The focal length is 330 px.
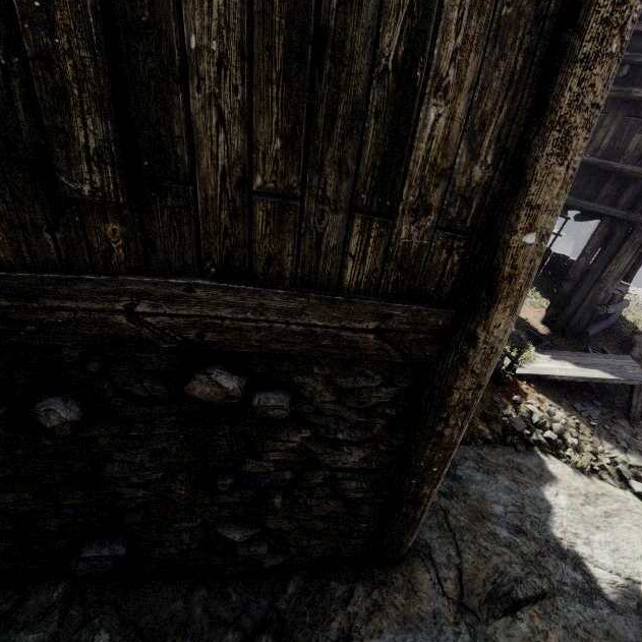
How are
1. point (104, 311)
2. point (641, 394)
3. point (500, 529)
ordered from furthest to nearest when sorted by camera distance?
1. point (641, 394)
2. point (500, 529)
3. point (104, 311)

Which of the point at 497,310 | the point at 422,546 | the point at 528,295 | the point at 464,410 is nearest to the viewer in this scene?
the point at 497,310

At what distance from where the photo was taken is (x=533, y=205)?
163cm

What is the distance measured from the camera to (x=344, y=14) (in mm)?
1195

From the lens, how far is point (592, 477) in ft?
16.6

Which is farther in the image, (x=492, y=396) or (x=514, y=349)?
(x=514, y=349)

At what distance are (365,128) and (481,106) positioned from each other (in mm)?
532

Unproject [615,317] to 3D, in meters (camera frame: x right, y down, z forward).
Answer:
(8.51, -0.09, 9.39)

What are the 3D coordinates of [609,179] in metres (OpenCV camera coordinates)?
(6.55, -3.21, 7.35)

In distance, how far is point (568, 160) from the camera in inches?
60.2

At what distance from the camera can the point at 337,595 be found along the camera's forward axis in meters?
3.08

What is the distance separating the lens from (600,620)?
10.8ft

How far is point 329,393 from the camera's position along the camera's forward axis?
221 centimetres

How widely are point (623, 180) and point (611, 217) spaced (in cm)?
79

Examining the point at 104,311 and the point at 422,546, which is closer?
the point at 104,311

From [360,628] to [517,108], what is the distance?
4012 millimetres

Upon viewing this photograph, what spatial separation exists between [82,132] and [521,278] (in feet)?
7.03

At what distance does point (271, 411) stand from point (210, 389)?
41 centimetres

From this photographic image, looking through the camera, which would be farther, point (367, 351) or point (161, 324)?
point (367, 351)

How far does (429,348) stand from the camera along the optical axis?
208 cm

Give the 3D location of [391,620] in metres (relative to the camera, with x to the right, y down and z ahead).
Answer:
(0.64, 2.74, 2.99)

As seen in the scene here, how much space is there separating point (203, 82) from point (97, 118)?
0.41 meters

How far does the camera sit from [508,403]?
558cm
